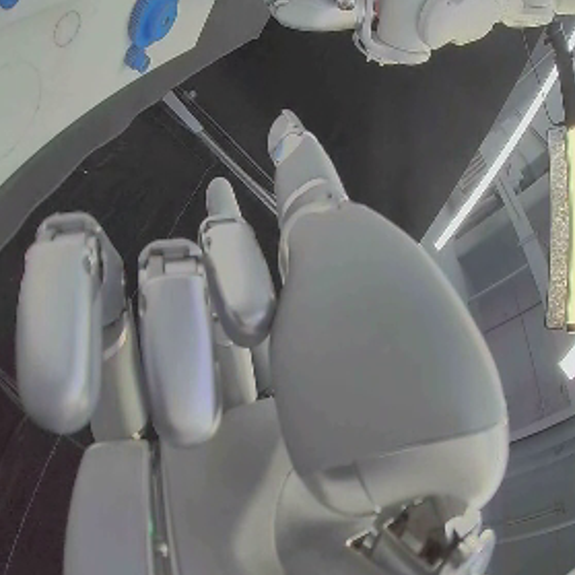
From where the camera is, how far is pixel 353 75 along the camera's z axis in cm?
97.4

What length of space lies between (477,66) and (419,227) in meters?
0.747

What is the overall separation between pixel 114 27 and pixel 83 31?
0.040m

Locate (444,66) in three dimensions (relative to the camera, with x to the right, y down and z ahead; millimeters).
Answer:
(703, -768, 947)

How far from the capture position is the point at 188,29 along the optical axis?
11.90 inches

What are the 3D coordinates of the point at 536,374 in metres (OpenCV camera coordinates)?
(2.295, 0.759, 1.952)

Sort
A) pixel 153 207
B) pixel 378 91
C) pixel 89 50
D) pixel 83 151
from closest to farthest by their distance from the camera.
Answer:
pixel 89 50, pixel 83 151, pixel 153 207, pixel 378 91

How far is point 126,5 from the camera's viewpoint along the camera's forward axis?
0.535 ft

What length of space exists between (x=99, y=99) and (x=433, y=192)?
57.53 inches

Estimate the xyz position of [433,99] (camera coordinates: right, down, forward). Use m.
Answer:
(0.672, -0.670, 1.033)

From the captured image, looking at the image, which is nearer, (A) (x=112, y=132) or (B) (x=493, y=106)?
(A) (x=112, y=132)

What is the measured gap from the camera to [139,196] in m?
0.724

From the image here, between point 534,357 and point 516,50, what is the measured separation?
2232 mm

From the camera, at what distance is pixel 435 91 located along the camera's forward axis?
1.012m

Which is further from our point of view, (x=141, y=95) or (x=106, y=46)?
(x=141, y=95)

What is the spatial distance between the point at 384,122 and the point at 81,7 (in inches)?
47.70

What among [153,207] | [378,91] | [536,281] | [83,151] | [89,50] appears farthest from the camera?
[536,281]

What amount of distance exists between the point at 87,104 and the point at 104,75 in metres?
0.028

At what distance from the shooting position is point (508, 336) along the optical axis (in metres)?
2.240

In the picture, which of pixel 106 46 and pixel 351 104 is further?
pixel 351 104

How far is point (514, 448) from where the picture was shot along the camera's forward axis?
1.356 metres

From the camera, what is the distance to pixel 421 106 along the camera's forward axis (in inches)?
41.31

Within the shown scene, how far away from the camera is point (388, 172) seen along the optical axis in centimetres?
122.5
